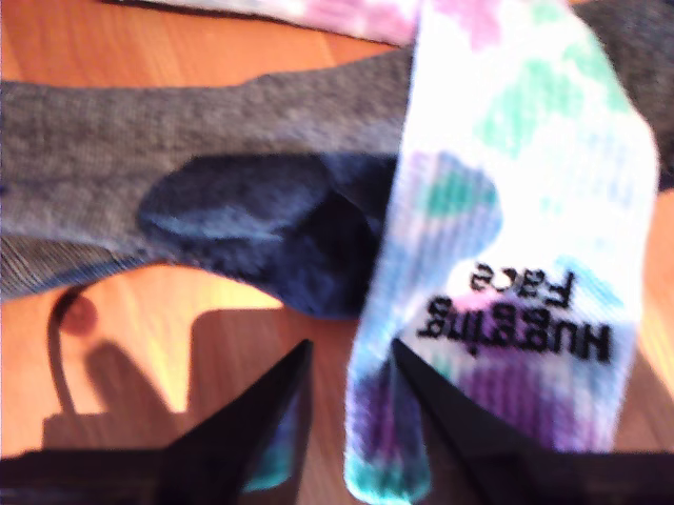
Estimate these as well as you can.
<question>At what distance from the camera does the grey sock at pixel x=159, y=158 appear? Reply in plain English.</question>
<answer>The distance between the camera and the grey sock at pixel x=159, y=158 comes out to 145 mm.</answer>
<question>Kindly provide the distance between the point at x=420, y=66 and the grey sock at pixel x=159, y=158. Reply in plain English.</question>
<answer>In the real scene, the point at x=420, y=66 and the grey sock at pixel x=159, y=158 are separated by 82 mm, point to point.</answer>
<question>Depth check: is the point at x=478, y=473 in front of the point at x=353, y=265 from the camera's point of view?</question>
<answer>yes</answer>
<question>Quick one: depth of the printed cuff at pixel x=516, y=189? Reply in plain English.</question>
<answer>The printed cuff at pixel x=516, y=189 sits 133 mm from the camera.</answer>
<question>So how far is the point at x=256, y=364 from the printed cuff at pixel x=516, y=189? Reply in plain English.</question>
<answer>The straight-line distance between the point at x=256, y=364 and the printed cuff at pixel x=516, y=189 is 91 mm.</answer>
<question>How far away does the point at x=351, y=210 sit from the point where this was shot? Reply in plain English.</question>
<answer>Measured from the camera, the point at x=351, y=210 is 136 mm away.</answer>
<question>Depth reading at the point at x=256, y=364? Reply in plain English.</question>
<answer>From the viewpoint of this photo, the point at x=256, y=364 is 145 mm away.</answer>
